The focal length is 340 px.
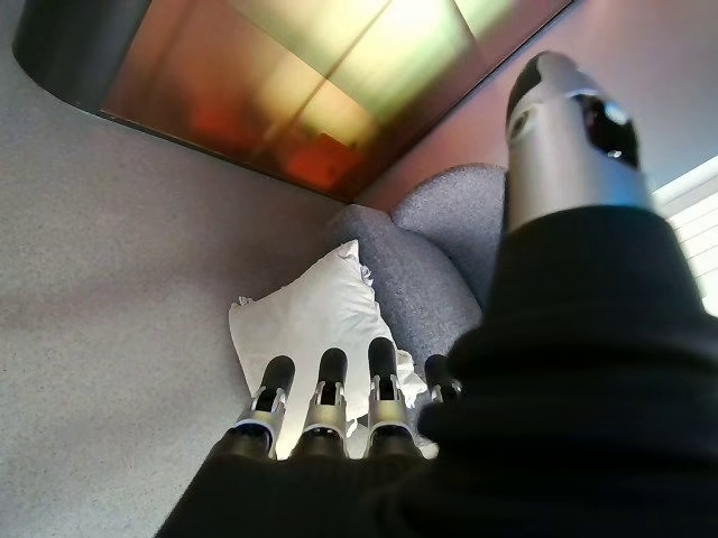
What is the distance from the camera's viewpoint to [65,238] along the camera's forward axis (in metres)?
0.711

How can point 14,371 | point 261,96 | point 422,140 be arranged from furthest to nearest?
point 422,140 → point 261,96 → point 14,371

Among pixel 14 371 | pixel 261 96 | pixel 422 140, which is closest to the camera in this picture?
pixel 14 371

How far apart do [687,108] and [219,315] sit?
156.4 centimetres

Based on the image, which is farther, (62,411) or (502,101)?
(502,101)

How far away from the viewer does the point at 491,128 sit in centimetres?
144.5

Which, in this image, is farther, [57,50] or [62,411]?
[57,50]

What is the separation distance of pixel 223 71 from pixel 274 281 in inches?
25.14

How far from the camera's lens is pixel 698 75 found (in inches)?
41.94

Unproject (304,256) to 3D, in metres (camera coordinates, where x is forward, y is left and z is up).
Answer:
(1.278, 0.197, 0.071)

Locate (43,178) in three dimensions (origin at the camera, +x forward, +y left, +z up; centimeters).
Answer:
(73.7, 68.0, 20.9)

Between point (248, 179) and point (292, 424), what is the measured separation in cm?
88.2

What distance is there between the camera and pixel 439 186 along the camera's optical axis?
40.21 inches

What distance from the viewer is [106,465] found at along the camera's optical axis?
0.579m

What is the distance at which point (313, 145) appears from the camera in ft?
4.576

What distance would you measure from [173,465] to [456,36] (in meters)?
1.525

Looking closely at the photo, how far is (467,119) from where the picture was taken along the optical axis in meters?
1.510

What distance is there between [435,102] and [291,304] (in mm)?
1169

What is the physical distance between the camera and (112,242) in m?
0.782

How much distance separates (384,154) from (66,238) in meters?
1.276

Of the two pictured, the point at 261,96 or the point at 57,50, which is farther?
the point at 261,96

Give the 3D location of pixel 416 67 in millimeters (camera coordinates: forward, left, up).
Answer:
(1283, -221, 775)

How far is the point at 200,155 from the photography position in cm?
114.0
